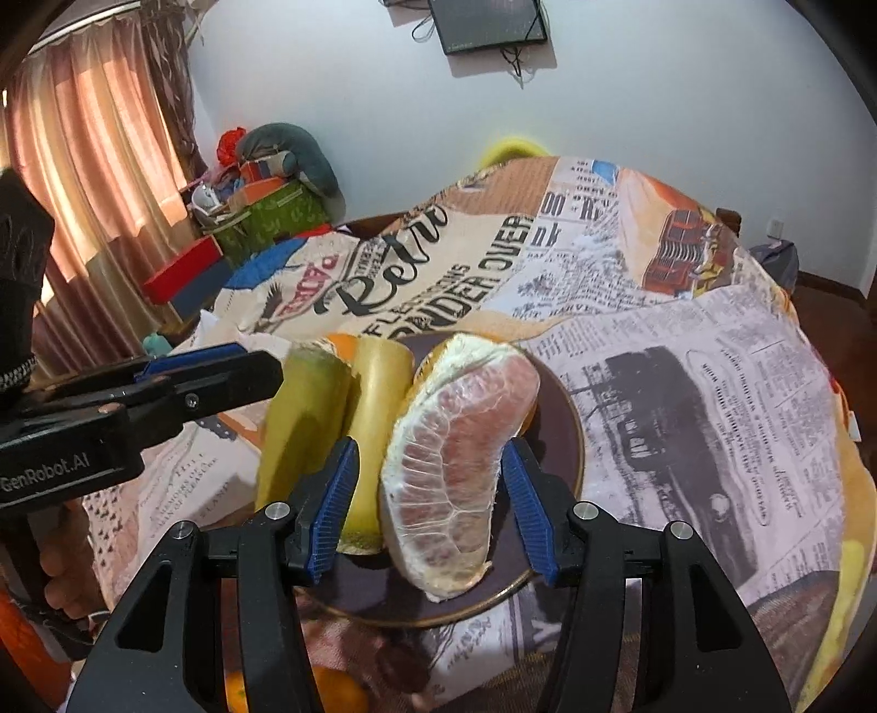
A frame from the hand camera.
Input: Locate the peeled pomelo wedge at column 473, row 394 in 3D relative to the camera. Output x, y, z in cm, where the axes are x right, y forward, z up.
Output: 1.7, 13.5, -1.2
